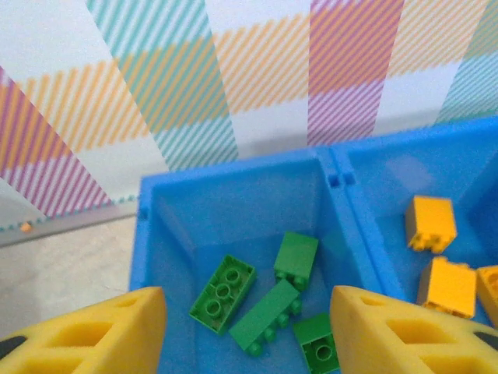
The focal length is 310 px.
the location of the green lego at x=220, y=299 relative to the yellow brick at x=429, y=217, in camera left/right, up/down, forward/back: 19.0 centimetres left, 7.2 centimetres down and 0.3 centimetres back
The green lego at x=220, y=299, when compared with the blue plastic tray at x=447, y=161 in the photo, sits on the left.
